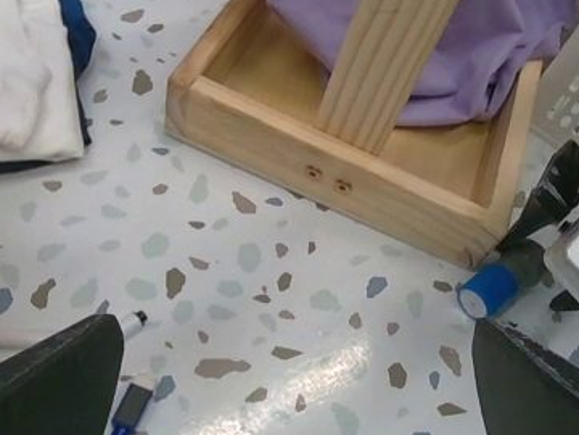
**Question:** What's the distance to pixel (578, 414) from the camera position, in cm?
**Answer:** About 8.6 centimetres.

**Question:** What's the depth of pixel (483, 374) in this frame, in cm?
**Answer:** About 13.6 centimetres.

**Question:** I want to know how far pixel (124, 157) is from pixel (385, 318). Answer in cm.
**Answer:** About 20.3 centimetres.

